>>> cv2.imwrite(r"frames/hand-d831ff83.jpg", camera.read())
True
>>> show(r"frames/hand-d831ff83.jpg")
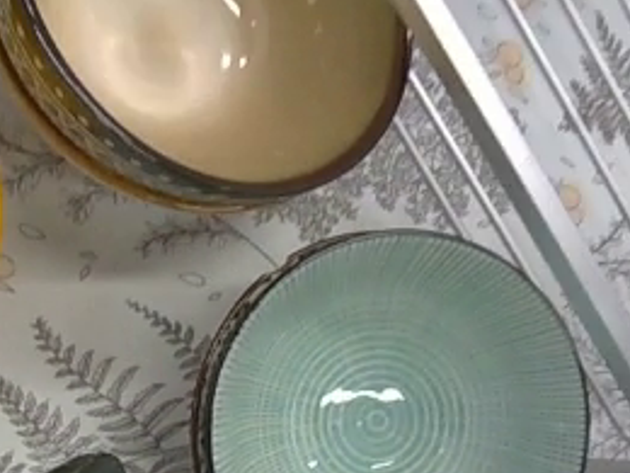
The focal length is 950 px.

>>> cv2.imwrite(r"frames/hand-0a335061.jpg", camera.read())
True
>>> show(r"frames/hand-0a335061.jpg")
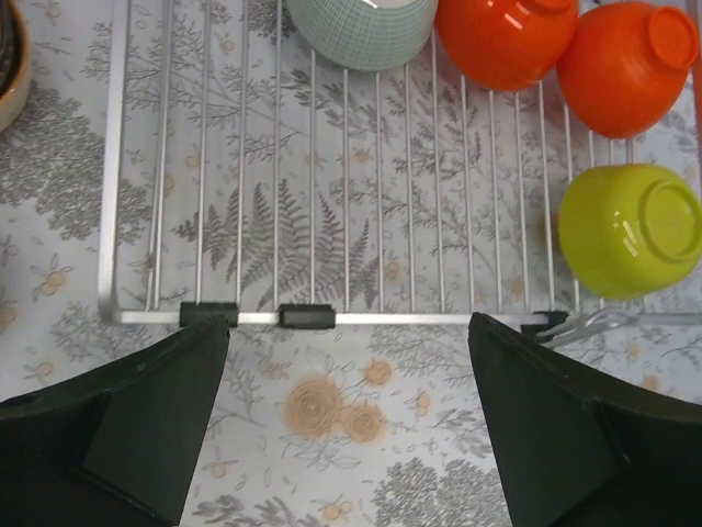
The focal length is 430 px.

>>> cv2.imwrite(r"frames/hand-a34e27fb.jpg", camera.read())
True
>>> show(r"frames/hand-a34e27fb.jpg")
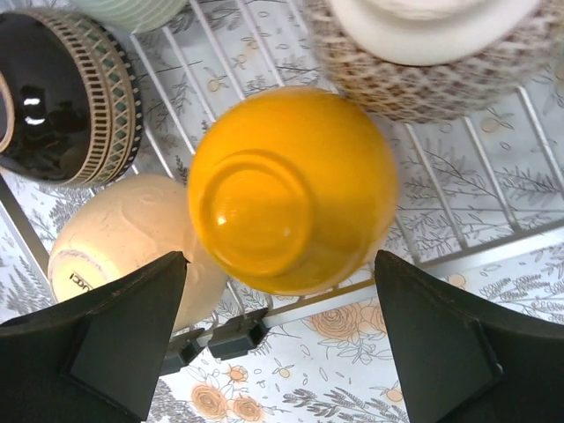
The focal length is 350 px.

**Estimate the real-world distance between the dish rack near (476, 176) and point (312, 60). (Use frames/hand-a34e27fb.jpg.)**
12.1 centimeters

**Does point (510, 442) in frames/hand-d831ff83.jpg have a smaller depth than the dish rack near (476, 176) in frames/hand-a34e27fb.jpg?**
Nope

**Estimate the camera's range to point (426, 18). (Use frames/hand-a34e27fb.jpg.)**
10.7 centimeters

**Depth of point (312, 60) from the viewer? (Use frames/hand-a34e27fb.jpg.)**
21.5 centimeters

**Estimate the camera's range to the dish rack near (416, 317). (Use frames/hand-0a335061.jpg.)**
27.2 centimeters

